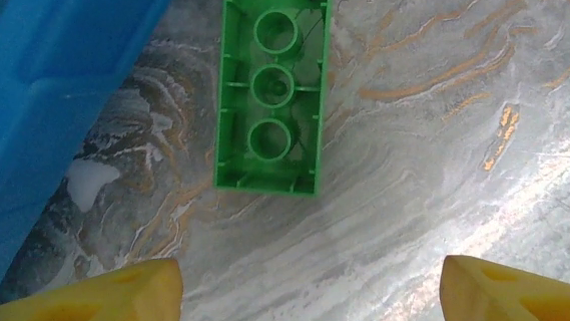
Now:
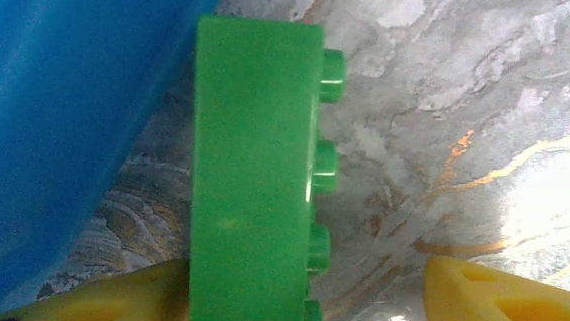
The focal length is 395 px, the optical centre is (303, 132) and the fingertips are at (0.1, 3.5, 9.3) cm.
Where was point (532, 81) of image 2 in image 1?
out of view
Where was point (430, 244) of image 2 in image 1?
[370, 91]
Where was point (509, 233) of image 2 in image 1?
[423, 80]
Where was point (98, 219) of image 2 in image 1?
[133, 90]
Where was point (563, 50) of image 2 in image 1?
out of view
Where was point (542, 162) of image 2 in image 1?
[441, 28]
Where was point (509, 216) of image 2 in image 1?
[422, 67]
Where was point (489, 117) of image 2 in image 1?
out of view
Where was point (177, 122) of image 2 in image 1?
[192, 14]
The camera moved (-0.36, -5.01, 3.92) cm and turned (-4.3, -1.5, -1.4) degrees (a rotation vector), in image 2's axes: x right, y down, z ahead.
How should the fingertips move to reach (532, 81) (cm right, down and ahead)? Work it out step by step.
Same point in image 1: out of view, so can't triangulate
Depth by eye ≈ 8.6 cm
Right of the camera = (x - centre x) · depth / focal length = (532 - 303) · 8.6 / 395 = 5.0 cm
Down from the camera = (y - centre y) · depth / focal length = (81 - 132) · 8.6 / 395 = -1.1 cm
Offset = (right, down, depth) - fingertips = (5.0, -1.1, 8.6) - (0.1, 3.5, 9.3) = (4.9, -4.6, -0.7) cm
Between the fingers? no
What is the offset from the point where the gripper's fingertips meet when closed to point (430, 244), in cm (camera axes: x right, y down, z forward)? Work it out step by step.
Same point in image 1: (370, 91)
Lens distortion: small
Without the rotation = (370, 91) rotated by (4.3, 1.5, 1.4) degrees = (383, 62)
Shift in y = 62 - 244 = -182 px
Pixels from centre = 62 - 132 = -70 px
Depth = (focal length · move down - pixels from centre · move ahead) / shift = (395 · (-5.01) - (-70) · 3.92) / (-182) = (-1978.95 - (-274.4)) / (-182) = -1704.55 / (-182) = 9.4 cm
Right of the camera = (x - centre x) · depth / focal length = (430 - 303) · 9.4 / 395 = 3.0 cm
Down from the camera = (y - centre y) · depth / focal length = (244 - 132) · 9.4 / 395 = 2.7 cm
Offset = (right, down, depth) - fingertips = (3.0, 2.7, 9.4) - (0.1, 3.5, 9.3) = (2.9, -0.8, 0.1) cm
Between the fingers? maybe
